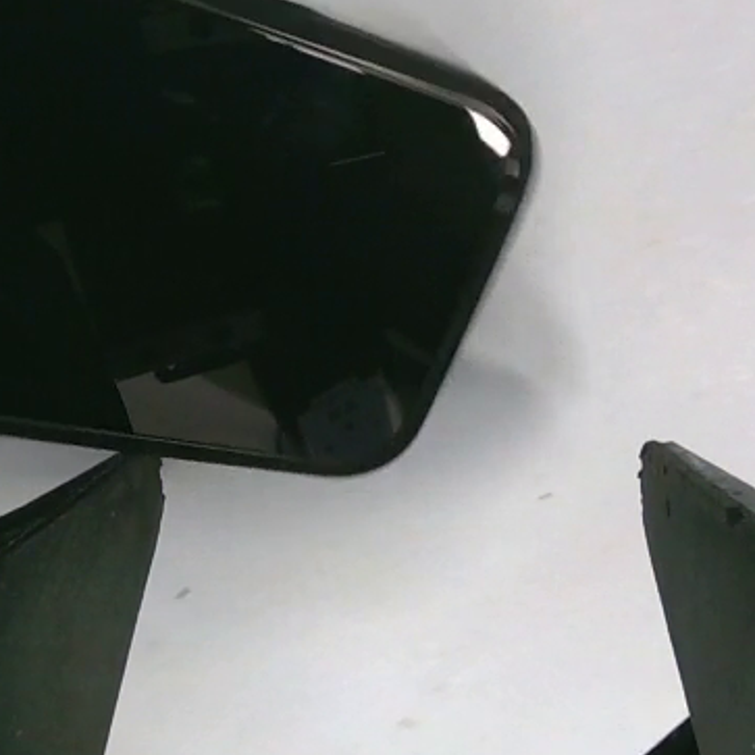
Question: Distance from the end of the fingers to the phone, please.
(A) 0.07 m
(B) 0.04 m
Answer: A

